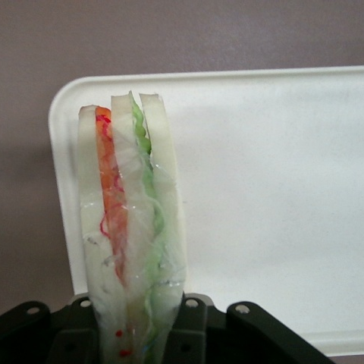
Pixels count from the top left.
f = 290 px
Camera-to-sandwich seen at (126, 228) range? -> 11 centimeters
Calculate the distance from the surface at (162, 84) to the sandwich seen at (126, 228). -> 15 centimeters
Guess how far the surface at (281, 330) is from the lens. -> 10 centimeters
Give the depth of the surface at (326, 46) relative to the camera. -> 23 centimeters
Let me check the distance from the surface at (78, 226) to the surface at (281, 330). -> 19 centimeters
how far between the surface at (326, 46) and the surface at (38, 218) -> 27 centimeters
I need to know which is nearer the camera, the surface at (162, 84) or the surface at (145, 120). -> the surface at (145, 120)
